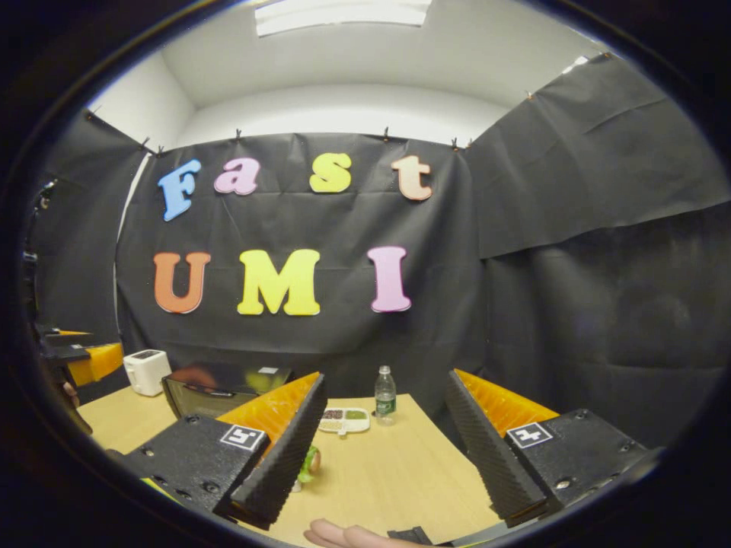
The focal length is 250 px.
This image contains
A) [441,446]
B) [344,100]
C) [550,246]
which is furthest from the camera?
[344,100]

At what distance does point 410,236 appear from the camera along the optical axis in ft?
3.416

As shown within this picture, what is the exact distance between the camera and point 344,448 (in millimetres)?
474

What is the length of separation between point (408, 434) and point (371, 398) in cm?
28.4

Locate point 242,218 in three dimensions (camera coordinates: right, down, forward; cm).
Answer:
(-54.8, -28.2, 97.4)

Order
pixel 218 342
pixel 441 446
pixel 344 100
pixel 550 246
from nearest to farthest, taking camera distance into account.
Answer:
pixel 441 446, pixel 550 246, pixel 218 342, pixel 344 100

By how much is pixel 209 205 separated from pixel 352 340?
941mm

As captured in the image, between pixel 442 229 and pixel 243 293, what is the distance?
0.929 m

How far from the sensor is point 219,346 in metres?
0.855

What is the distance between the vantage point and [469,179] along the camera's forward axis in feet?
3.716

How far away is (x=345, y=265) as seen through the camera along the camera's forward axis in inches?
39.97

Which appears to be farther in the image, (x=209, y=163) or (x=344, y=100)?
(x=344, y=100)

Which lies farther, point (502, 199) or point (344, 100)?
point (344, 100)

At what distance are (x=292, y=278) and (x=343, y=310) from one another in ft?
0.844

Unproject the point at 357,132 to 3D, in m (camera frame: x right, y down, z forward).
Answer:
(-0.055, -0.886, 1.156)

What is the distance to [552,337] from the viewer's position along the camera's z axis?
0.612 meters

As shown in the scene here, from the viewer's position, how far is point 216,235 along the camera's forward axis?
929 millimetres

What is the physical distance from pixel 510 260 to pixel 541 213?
0.856 ft

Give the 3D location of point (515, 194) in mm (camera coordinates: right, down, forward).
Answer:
(600, -372, 817)

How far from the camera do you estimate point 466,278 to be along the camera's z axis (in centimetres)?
103.2

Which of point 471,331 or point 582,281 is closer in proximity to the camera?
point 582,281

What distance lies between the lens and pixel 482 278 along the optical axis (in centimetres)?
103.6

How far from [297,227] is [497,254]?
0.865 metres
